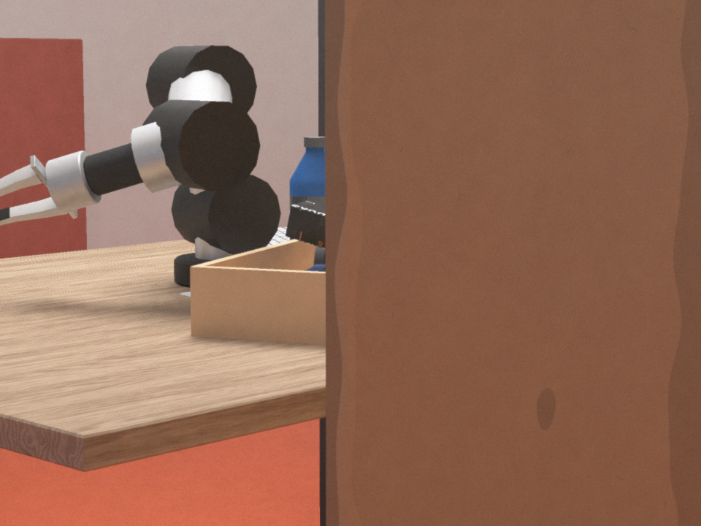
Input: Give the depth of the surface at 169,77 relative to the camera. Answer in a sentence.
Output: The photo places the surface at 169,77 at a depth of 2.04m.
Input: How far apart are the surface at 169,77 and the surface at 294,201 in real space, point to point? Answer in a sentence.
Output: The real-world distance between the surface at 169,77 and the surface at 294,201 is approximately 0.24m.
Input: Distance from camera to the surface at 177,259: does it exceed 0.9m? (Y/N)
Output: Y.
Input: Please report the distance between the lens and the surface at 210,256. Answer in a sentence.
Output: From the lens, the surface at 210,256 is about 2.09m away.
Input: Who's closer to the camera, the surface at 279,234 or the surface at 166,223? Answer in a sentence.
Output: Of the two, the surface at 279,234 and the surface at 166,223, the one nearest the camera is the surface at 279,234.
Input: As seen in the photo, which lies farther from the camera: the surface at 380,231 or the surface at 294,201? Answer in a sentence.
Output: Between the surface at 380,231 and the surface at 294,201, the more distant from the lens is the surface at 294,201.
